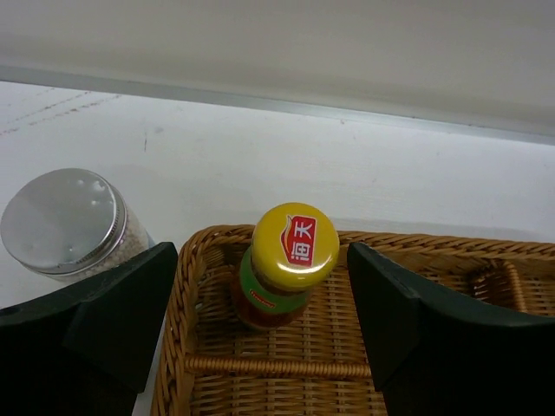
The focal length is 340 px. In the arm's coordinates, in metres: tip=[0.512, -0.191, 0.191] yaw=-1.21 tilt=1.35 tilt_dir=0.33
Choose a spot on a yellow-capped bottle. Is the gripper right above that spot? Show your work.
Yellow-capped bottle: pixel (291, 255)
Spot straight below the gripper: (260, 250)
Offset right in the image ~ 0.009 m
Offset up in the image ~ -0.011 m
Image right, in the arm's axes = (cos(yaw), sin(yaw)) = (cos(-1.21), sin(-1.21)) = (0.353, -0.936)
Image up, in the arm's axes = (-sin(yaw), cos(yaw)) = (0.936, 0.353)
Move = offset right * image right + offset up * image up = 0.009 * (0.353, -0.936) + (-0.011) * (0.936, 0.353) = (-0.007, -0.012) m
Goal = tip + move = (0.512, -0.191) + (-0.007, -0.012) = (0.505, -0.203) m
Length of the move = sqrt((-0.007)**2 + (-0.012)**2) = 0.014 m
Lined up (within 0.02 m)? 0.014 < 0.02, so yes
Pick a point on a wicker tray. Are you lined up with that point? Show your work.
Wicker tray: pixel (305, 367)
Spot straight below the gripper: (260, 250)
Offset right in the image ~ 0.040 m
Offset up in the image ~ -0.043 m
Image right, in the arm's axes = (cos(yaw), sin(yaw)) = (cos(-1.21), sin(-1.21)) = (0.353, -0.936)
Image up, in the arm's axes = (-sin(yaw), cos(yaw)) = (0.936, 0.353)
Move = offset right * image right + offset up * image up = 0.040 * (0.353, -0.936) + (-0.043) * (0.936, 0.353) = (-0.026, -0.053) m
Goal = tip + move = (0.512, -0.191) + (-0.026, -0.053) = (0.486, -0.244) m
Length of the move = sqrt((-0.026)**2 + (-0.053)**2) = 0.059 m
Lined up (within 0.02 m)? 0.059 >= 0.02, so no
